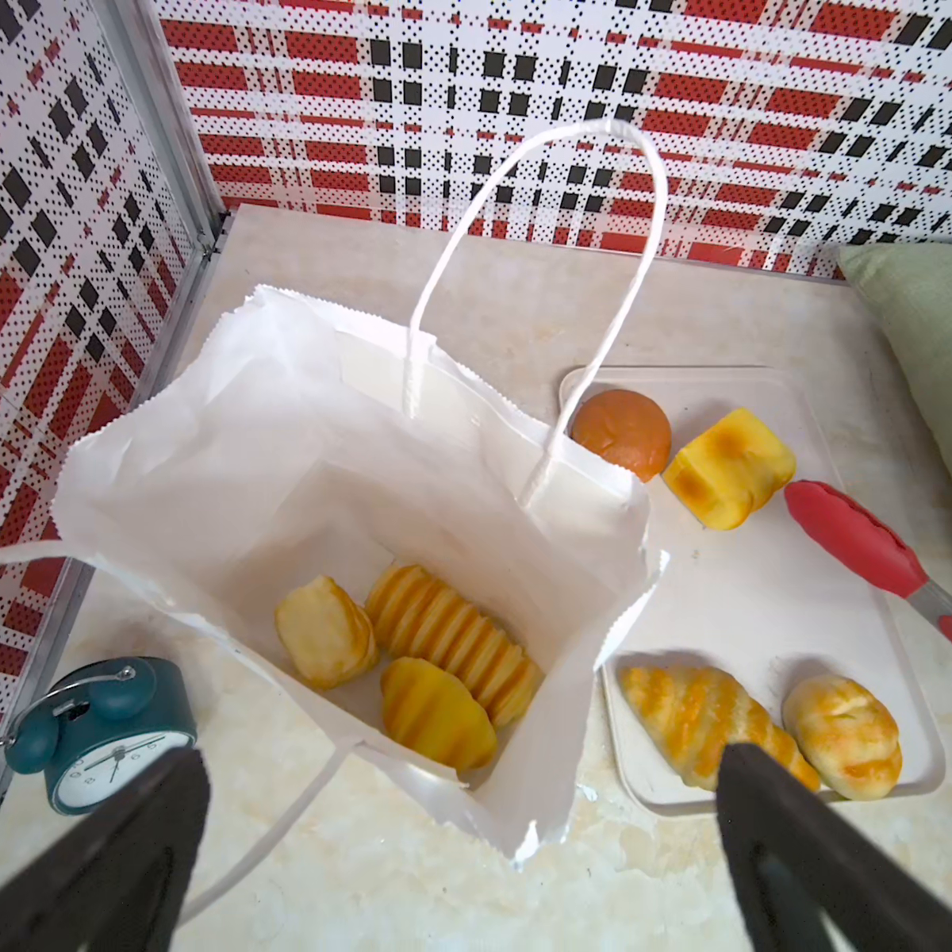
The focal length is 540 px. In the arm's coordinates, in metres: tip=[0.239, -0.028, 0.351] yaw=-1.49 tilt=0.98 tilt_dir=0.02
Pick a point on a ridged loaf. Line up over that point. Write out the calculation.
Ridged loaf: at (455, 631)
Spot straight below the gripper: (434, 777)
Gap right in the image ≈ 0.026 m
Gap up in the image ≈ 0.094 m
Image right, in the arm's axes = (cos(yaw), sin(yaw)) = (cos(-1.49), sin(-1.49)) = (0.081, -0.997)
Image up, in the arm's axes = (-sin(yaw), cos(yaw)) = (0.997, 0.081)
Move = gap right × image right + gap up × image up = 0.026 × (0.081, -0.997) + 0.094 × (0.997, 0.081) = (0.096, -0.018) m
New position = tip + move = (0.239, -0.028) + (0.096, -0.018) = (0.335, -0.046) m
Distance to move = √(0.096² + (-0.018)²) = 0.098 m
Already lined up (within 0.02 m)? 0.098 ≥ 0.02, so no
